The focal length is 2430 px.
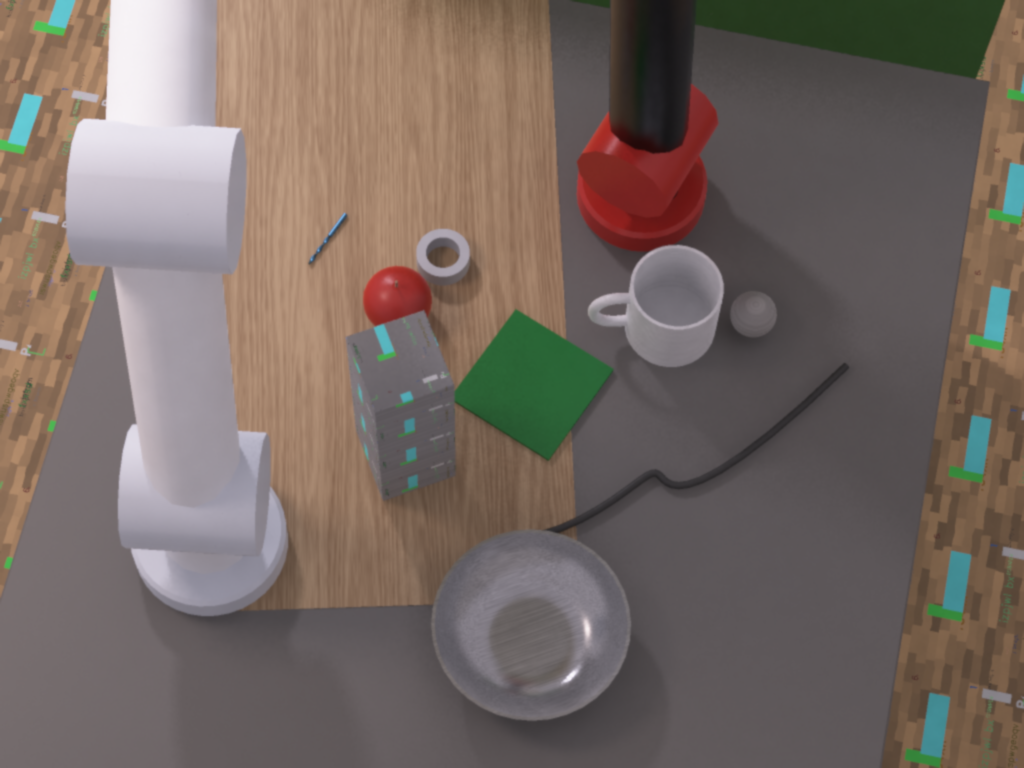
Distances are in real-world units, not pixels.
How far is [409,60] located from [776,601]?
2.115 ft

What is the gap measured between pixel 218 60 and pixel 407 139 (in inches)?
8.04

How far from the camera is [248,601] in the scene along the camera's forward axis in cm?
212.9

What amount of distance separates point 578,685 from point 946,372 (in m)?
1.23

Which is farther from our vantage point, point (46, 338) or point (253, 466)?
point (46, 338)

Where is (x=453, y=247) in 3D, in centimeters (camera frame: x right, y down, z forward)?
(-5.5, -12.8, 228.0)

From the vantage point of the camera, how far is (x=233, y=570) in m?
2.12

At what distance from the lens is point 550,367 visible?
7.323 feet

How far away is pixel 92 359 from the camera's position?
2233 millimetres

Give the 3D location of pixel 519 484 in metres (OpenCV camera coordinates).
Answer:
(0.007, 0.091, 2.191)

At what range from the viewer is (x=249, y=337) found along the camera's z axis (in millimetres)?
2244

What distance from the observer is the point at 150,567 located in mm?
2117

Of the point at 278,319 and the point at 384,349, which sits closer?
the point at 384,349

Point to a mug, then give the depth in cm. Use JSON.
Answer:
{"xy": [668, 306], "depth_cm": 226.0}

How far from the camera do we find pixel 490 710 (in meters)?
2.06

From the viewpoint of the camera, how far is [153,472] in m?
1.97

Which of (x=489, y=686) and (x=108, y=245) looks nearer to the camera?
(x=108, y=245)

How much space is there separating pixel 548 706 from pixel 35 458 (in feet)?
4.02
